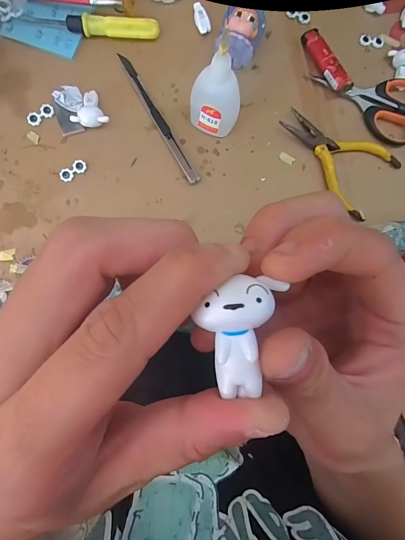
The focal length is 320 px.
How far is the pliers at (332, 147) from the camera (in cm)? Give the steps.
Edges: (291, 108), (364, 220)
Physical size across the line of sight: about 13.3 cm
Size in pixels = sqrt((364 - 291)^2 + (220 - 108)^2) = 134 px
Depth = focal length * physical size / size in pixels = 320 * 13.3 / 134 = 31.8 cm
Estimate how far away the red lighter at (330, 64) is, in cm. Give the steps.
Edges: (305, 32), (345, 91)
Physical size across the line of sight: about 7.3 cm
Size in pixels = sqrt((345 - 305)^2 + (91 - 32)^2) = 71 px
Depth = focal length * physical size / size in pixels = 320 * 7.3 / 71 = 32.9 cm
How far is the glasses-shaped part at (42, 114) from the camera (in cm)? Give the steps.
Edges: (27, 123), (53, 107)
Physical size across the line of sight: about 2.9 cm
Size in pixels = sqrt((53 - 27)^2 + (123 - 107)^2) = 31 px
Depth = focal length * physical size / size in pixels = 320 * 2.9 / 31 = 29.9 cm
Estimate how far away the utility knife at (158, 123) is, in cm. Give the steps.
Edges: (117, 53), (196, 183)
Physical size across the line of sight: about 14.9 cm
Size in pixels = sqrt((196 - 117)^2 + (183 - 53)^2) = 152 px
Depth = focal length * physical size / size in pixels = 320 * 14.9 / 152 = 31.4 cm
